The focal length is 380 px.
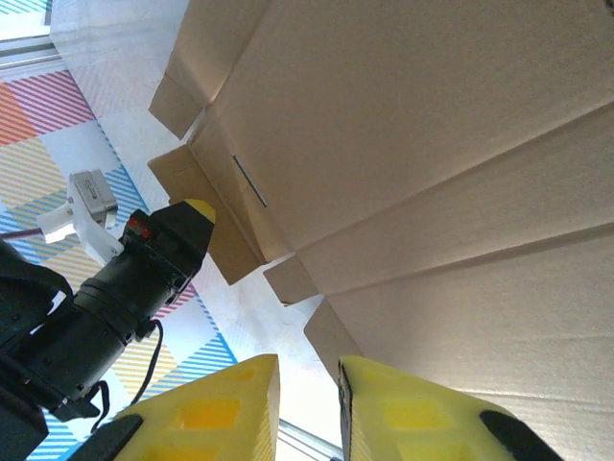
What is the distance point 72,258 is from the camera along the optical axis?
0.586 m

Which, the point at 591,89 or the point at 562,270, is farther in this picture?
the point at 562,270

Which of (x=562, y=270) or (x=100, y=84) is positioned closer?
(x=562, y=270)

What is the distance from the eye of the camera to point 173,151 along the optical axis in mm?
402

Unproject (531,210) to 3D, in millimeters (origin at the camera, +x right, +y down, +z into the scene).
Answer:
(120, -11, 195)

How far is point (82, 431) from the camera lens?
0.564 metres

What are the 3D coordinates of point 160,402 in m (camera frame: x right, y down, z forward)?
(-0.026, 0.031, 0.068)

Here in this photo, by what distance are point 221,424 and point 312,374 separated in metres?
0.425

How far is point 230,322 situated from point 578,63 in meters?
0.531

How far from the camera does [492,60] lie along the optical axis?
175mm

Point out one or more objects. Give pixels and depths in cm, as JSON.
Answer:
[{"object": "sheet", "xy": [413, 125], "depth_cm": 21.9}]

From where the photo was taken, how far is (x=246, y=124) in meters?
0.327

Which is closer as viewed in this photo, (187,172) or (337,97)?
(337,97)

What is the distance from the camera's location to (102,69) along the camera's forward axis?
1.571 ft

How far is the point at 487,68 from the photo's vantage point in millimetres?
178

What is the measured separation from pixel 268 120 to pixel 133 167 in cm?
34.5

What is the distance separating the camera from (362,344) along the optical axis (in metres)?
0.363

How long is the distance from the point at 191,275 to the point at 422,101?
0.220 metres
